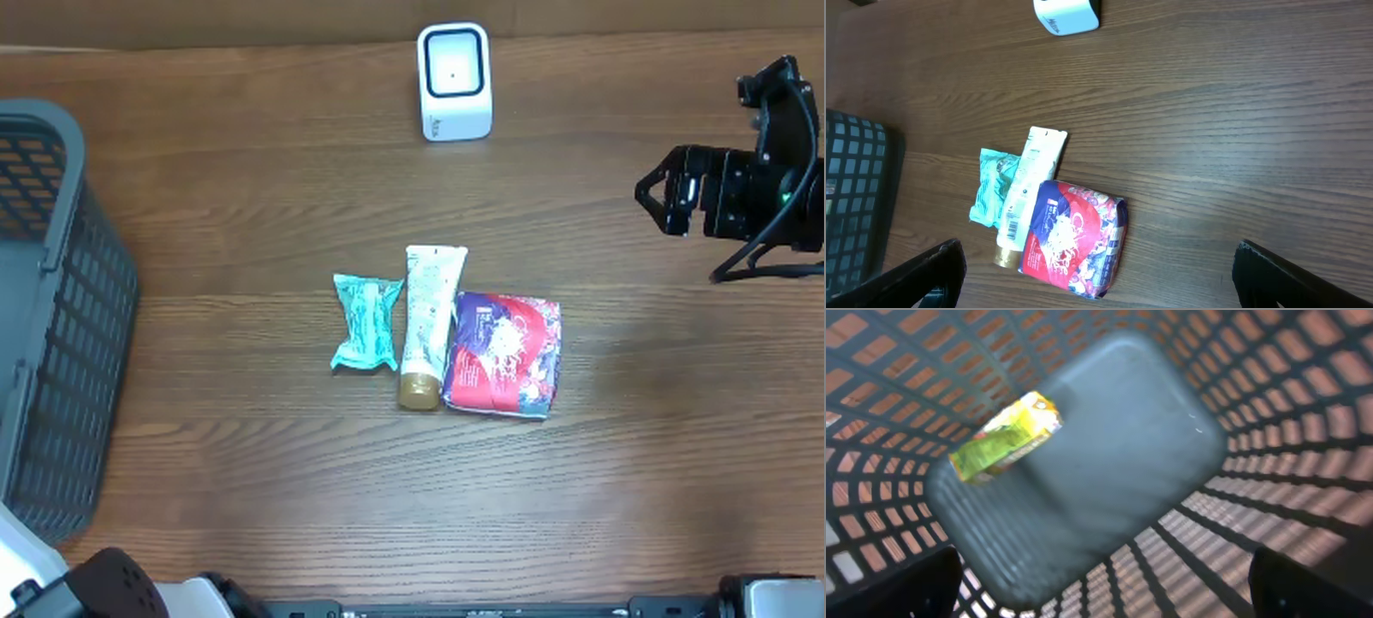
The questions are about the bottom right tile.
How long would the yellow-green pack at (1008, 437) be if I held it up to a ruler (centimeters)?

13.1 centimeters.

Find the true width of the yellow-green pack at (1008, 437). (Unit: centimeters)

5.8 centimeters.

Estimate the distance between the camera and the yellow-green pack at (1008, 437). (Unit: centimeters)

31.3 centimeters.

